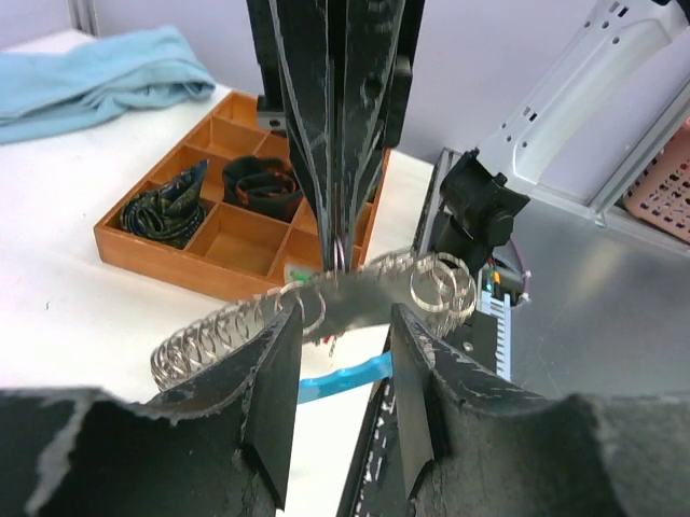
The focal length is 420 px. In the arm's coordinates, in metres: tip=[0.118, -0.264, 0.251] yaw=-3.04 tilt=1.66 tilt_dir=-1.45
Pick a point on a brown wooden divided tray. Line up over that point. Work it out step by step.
Brown wooden divided tray: pixel (205, 268)
Spot straight below the gripper: (273, 501)
Error right in the image ≈ -0.091 m
Error up in the image ≈ 0.187 m
Image right, in the arm's axes = (cos(yaw), sin(yaw)) = (cos(-3.04), sin(-3.04)) = (-0.995, -0.101)
Image up, in the arm's axes = (-sin(yaw), cos(yaw)) = (0.101, -0.995)
Move = error right × image right + error up × image up = -0.091 × (-0.995, -0.101) + 0.187 × (0.101, -0.995) = (0.109, -0.177) m
New position = tip + move = (0.118, -0.264) + (0.109, -0.177) = (0.227, -0.441) m
Distance to move = √(0.109² + (-0.177)²) = 0.208 m
Lined up before moving (within 0.02 m)? 0.208 ≥ 0.02, so no
